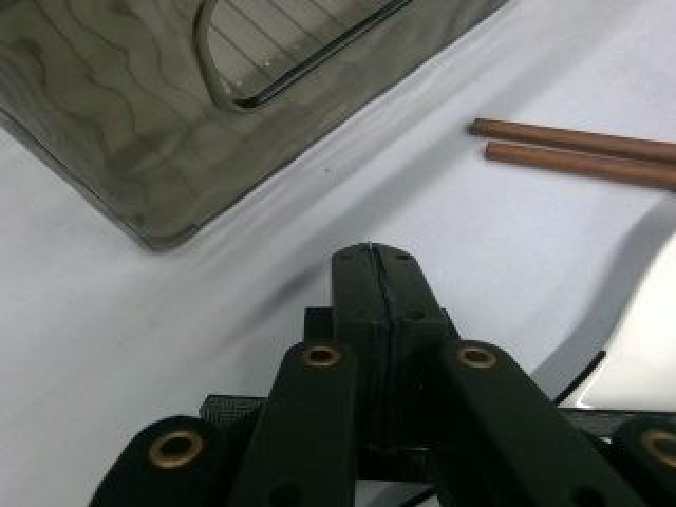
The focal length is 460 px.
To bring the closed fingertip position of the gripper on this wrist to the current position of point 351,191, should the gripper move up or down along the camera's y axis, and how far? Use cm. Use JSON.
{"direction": "up", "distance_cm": 2.5}

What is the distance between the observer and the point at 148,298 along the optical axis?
0.396 ft

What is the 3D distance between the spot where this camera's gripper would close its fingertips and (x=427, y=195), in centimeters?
3.3

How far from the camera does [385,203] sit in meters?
0.129

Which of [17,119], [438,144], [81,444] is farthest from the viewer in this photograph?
[438,144]

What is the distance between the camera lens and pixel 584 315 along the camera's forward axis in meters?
0.116

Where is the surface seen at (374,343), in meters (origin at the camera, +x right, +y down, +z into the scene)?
(0.006, 0.015, 0.076)

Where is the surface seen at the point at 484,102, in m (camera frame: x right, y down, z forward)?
(0.045, -0.046, 0.140)

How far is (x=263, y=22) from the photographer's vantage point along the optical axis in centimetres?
15.3

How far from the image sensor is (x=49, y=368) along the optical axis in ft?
0.377

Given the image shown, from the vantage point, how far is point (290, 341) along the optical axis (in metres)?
0.116

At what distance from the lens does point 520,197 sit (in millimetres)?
128

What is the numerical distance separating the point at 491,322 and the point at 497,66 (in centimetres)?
8.2

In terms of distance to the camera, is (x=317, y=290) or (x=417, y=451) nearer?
(x=417, y=451)

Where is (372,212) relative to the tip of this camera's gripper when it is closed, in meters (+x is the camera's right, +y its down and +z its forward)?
(0.002, -0.019, 0.014)

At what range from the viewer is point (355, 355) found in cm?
7.1

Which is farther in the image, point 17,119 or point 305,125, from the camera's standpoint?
point 305,125

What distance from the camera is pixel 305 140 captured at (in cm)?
12.8

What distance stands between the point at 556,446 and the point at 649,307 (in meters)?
0.069

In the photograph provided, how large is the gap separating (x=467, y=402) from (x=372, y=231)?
7.0 cm

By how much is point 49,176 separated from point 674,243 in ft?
0.553

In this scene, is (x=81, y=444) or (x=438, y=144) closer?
(x=81, y=444)

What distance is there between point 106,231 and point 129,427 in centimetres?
5.4

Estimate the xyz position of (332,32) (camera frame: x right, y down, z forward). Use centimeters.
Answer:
(-0.2, -7.3, 15.0)

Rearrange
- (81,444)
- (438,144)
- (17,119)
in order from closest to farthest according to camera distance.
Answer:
(17,119), (81,444), (438,144)

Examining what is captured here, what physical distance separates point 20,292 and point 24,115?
73 mm

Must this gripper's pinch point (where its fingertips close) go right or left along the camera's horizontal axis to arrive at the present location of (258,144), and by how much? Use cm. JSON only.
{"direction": "left", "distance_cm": 2.7}
